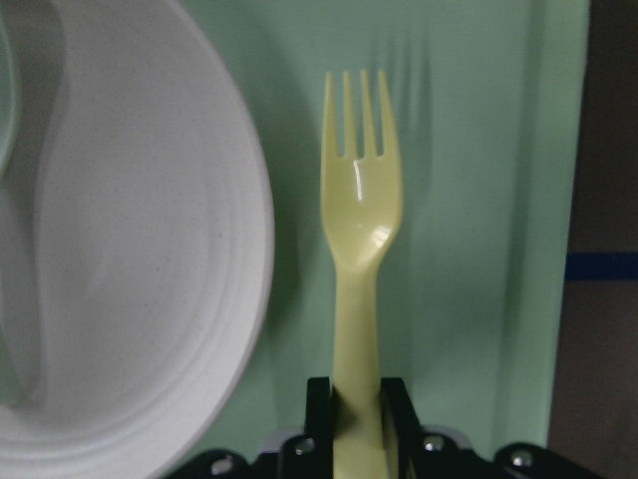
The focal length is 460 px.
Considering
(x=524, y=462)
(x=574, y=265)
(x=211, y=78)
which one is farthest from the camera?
(x=574, y=265)

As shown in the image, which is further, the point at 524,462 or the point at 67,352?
the point at 67,352

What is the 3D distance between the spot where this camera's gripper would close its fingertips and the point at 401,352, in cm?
2.6

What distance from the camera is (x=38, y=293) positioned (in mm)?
171

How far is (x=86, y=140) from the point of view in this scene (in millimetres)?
163

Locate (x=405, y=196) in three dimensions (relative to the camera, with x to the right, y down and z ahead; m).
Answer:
(0.030, -0.016, 0.164)

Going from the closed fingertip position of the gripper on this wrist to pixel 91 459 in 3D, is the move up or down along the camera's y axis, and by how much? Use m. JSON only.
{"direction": "down", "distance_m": 0.021}

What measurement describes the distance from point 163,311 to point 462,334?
0.356 feet

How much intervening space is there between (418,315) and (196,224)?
3.37 inches

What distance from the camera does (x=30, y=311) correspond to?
17.1cm

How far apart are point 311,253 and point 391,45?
0.254 feet

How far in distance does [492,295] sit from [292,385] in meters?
0.080

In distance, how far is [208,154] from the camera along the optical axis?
159 mm

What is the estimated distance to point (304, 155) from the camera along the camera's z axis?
16.4 cm

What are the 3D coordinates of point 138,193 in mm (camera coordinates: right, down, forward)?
(-65, -17, 164)

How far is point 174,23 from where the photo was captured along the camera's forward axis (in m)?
0.140

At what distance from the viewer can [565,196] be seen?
0.521ft

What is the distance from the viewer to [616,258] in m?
0.162

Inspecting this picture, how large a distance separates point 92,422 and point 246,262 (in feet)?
0.296

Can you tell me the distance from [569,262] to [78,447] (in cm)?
19.1

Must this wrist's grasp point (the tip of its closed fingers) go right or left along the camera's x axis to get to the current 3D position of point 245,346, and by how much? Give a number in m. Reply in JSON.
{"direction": "left", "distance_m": 0.035}

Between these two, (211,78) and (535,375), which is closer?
(211,78)

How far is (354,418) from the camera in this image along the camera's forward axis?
155 mm

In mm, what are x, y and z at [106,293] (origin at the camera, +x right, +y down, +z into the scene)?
(-79, 19, 170)

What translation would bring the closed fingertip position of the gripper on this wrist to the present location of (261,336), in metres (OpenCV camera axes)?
(-0.034, -0.022, 0.011)

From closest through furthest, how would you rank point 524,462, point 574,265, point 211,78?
1. point 524,462
2. point 211,78
3. point 574,265

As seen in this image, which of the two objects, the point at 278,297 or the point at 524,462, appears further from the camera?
the point at 278,297
